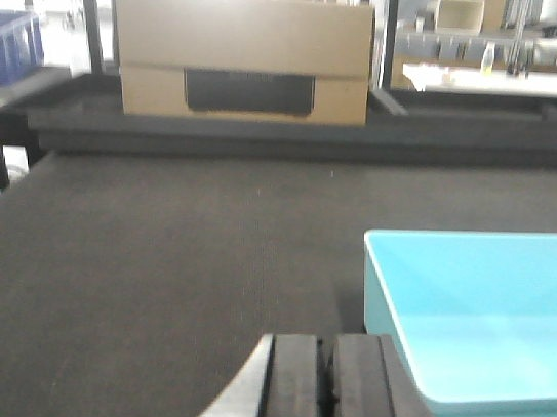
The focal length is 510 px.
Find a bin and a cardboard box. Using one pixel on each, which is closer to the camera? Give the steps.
Bin: pixel (514, 329), depth ~ 54.6 cm
Cardboard box: pixel (243, 58), depth ~ 89.6 cm
Compare the depths: 54.6 < 89.6
Closer: bin
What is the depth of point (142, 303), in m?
0.528
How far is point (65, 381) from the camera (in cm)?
42.3
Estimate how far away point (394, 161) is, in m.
1.015
